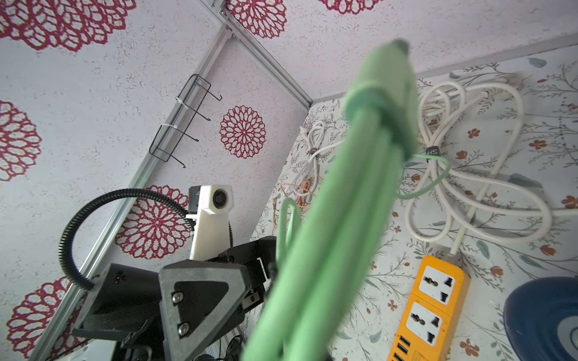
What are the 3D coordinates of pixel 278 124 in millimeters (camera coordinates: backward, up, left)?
(-784, 191, 31)

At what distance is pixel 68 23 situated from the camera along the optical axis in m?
0.45

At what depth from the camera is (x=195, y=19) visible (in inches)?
23.02

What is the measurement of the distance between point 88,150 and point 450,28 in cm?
83.8

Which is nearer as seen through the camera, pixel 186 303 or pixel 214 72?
pixel 186 303

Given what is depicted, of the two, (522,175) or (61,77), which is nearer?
(522,175)

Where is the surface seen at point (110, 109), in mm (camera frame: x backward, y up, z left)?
(-507, 157, 445)

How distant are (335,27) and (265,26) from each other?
215 mm

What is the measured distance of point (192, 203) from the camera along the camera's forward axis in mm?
206

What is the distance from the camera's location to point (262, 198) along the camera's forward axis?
2.592 ft

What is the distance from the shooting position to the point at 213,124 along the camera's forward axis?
2.142 feet

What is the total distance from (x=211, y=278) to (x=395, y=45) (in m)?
0.15

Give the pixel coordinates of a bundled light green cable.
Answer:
(360, 187)

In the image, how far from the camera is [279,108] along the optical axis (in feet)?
2.55

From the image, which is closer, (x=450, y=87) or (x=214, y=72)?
(x=450, y=87)

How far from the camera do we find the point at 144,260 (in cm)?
59.7

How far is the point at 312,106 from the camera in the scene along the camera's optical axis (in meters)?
0.76

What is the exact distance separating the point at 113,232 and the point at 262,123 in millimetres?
532
